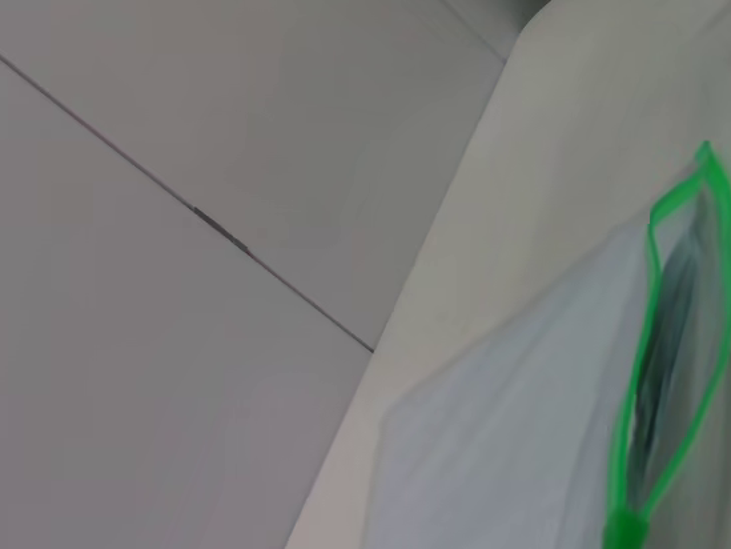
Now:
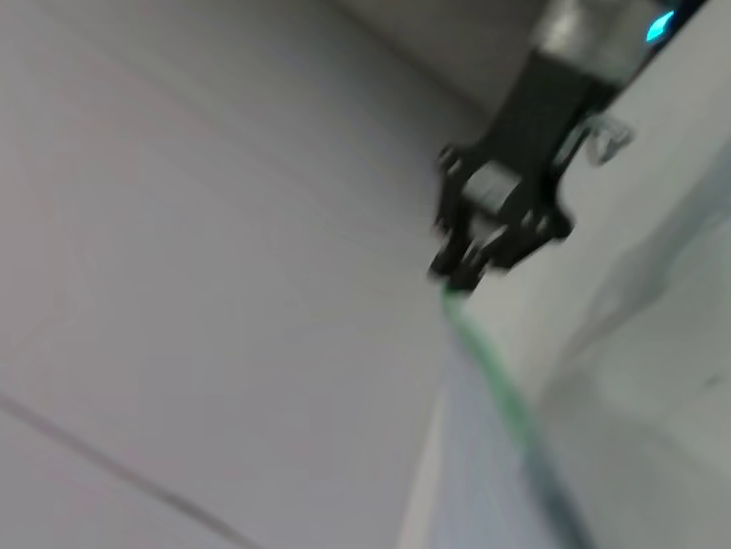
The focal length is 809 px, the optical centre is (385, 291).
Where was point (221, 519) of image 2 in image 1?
[232, 241]
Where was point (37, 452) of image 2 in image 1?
[57, 147]
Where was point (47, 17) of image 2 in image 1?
out of view
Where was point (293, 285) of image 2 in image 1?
[318, 30]
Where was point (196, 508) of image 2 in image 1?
[209, 227]
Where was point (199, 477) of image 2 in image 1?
[213, 199]
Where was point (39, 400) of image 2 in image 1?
[59, 97]
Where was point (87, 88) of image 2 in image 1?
out of view
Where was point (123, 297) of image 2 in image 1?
[145, 9]
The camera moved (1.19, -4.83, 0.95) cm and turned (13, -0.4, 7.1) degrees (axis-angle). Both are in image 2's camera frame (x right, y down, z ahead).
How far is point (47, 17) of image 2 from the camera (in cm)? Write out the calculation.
In image 1: out of view, so can't triangulate
Depth by eye ≈ 74.7 cm
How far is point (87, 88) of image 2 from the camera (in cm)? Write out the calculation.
In image 1: out of view, so can't triangulate
Depth by eye ≈ 72.6 cm
